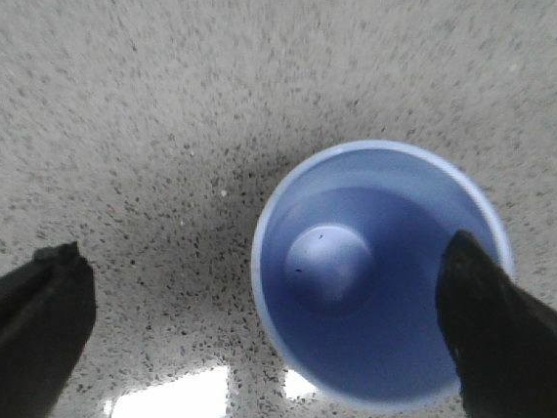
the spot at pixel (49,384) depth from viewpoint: 85mm
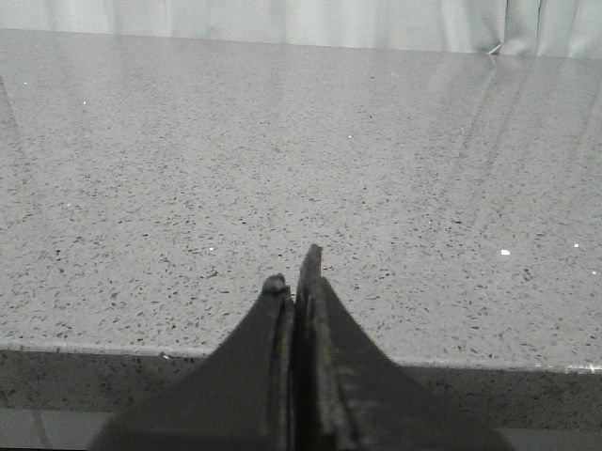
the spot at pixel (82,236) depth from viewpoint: 251mm
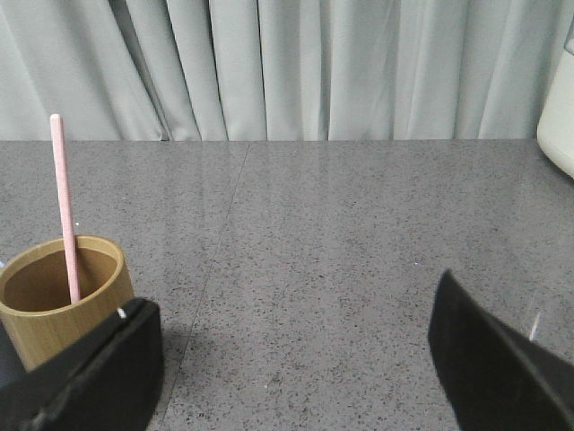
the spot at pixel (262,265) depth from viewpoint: 496mm
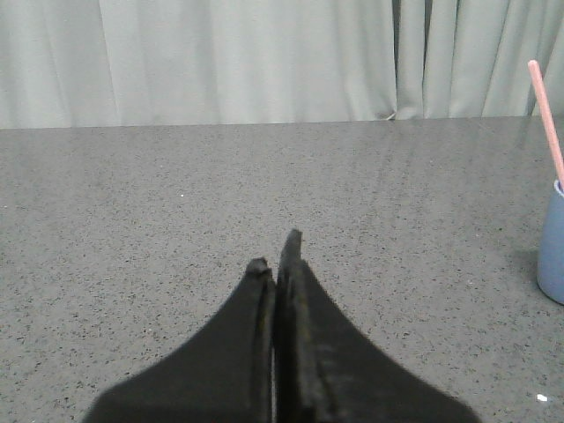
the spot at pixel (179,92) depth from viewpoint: 784mm
